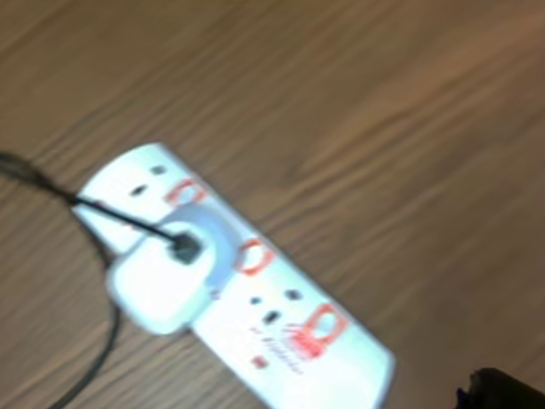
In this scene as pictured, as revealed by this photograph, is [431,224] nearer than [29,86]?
Yes

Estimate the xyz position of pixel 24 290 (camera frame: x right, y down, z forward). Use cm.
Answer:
(-16.2, 5.6, 36.0)

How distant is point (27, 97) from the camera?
391 mm

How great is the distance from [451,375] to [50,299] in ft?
0.795

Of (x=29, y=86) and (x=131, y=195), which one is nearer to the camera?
(x=131, y=195)

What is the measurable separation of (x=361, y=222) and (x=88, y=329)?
0.181 m

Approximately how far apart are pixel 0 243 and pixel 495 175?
31.6 centimetres

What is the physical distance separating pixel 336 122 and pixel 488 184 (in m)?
0.097

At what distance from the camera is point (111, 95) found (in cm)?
38.9

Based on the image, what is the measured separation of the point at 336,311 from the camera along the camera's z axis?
0.332 meters

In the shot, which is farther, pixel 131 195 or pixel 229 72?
pixel 229 72

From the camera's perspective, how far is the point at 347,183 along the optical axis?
37.0 cm

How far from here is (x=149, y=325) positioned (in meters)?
0.299

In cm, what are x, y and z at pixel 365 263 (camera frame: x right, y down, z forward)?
(5.3, 3.5, 35.8)

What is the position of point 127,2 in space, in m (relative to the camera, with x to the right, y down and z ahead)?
(-0.105, -0.147, 0.405)

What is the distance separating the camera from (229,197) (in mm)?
370

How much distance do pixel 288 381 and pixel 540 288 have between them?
15.3 cm

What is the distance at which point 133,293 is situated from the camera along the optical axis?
11.73 inches

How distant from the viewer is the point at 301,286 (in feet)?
1.092

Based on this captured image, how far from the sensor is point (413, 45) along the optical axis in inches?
15.34

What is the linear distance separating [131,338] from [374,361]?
0.143 metres
